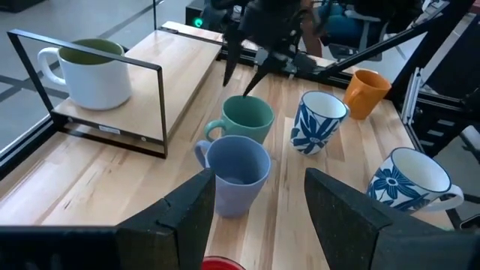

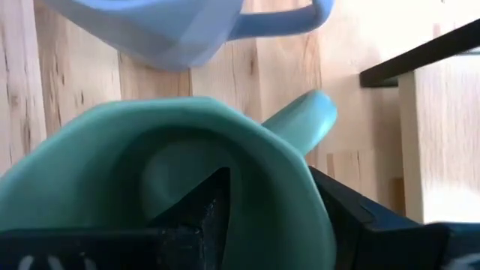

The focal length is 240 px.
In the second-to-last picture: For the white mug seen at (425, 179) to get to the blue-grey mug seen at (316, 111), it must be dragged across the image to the left.
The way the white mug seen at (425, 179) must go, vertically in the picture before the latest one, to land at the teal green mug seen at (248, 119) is up.
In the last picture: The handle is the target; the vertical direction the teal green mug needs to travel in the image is up.
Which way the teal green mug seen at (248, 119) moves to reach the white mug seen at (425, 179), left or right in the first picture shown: right.
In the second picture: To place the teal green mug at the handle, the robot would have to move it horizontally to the right in the image.
